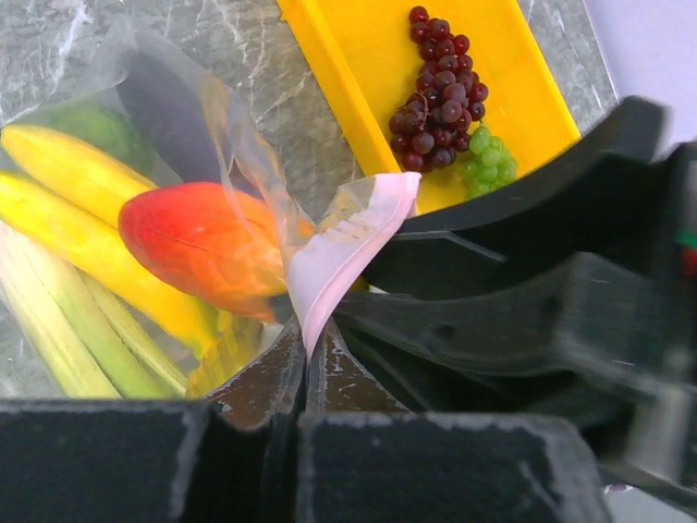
Figure out whether the red-orange fruit seen at (196, 248) or the bananas seen at (76, 223) is nearer the camera.
Answer:
the red-orange fruit
depth from camera for pixel (309, 97)
Write numbers in words.
Answer:
eighteen inches
The zipper seen at (351, 242) — depth? Write numbers in words.
Answer:
six inches
